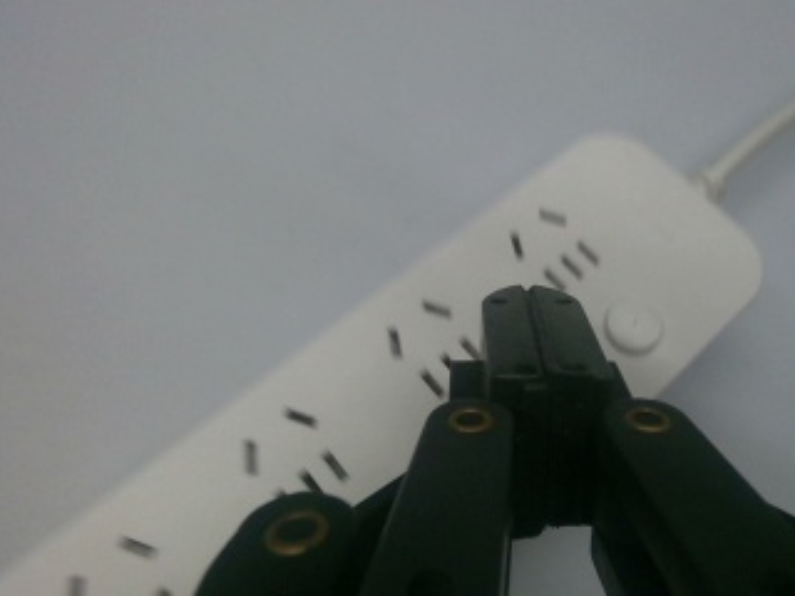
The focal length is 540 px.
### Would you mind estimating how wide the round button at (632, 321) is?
approx. 15 mm

